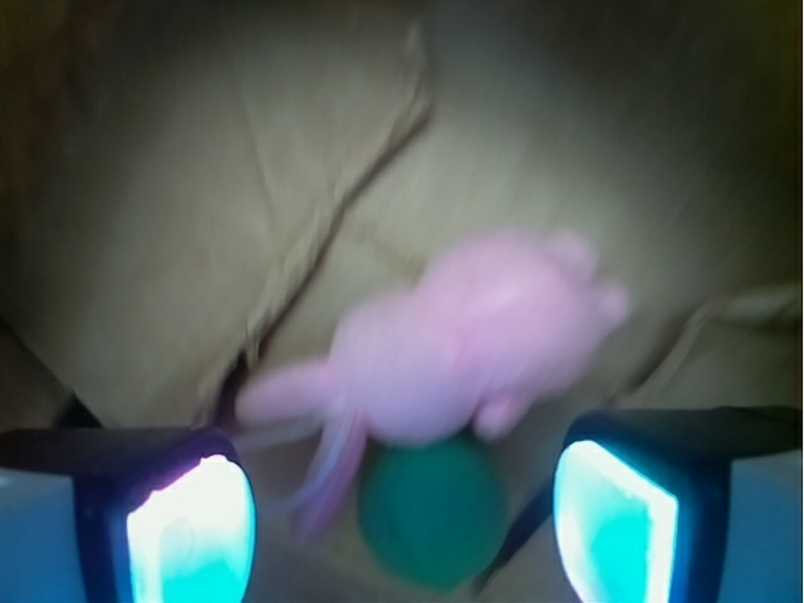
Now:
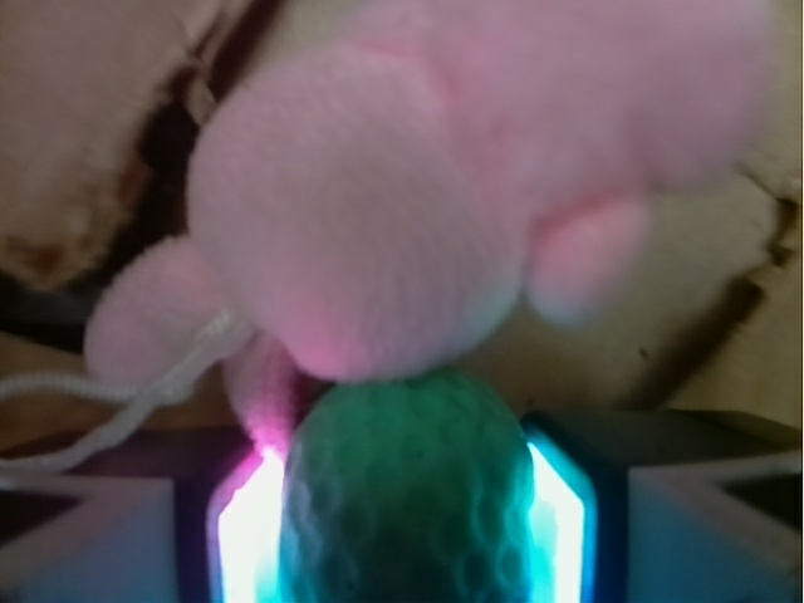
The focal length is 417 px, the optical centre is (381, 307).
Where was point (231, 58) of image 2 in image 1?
[272, 334]
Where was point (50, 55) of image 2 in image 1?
[168, 324]
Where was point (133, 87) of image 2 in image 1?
[217, 348]
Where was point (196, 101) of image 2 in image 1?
[252, 361]
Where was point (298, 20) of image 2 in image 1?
[308, 317]
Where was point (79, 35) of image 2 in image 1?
[186, 315]
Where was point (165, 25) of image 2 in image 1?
[236, 318]
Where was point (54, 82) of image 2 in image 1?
[170, 339]
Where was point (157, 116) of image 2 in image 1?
[231, 374]
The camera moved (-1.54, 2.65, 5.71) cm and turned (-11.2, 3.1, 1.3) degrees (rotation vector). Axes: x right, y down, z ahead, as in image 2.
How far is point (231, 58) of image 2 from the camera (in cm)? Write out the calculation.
In image 1: (272, 334)
Lens distortion: too large to triangulate
Estimated depth ≈ 6.7 cm
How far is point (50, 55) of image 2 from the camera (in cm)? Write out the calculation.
In image 1: (168, 324)
Lens distortion: too large to triangulate
Estimated depth ≈ 6.5 cm
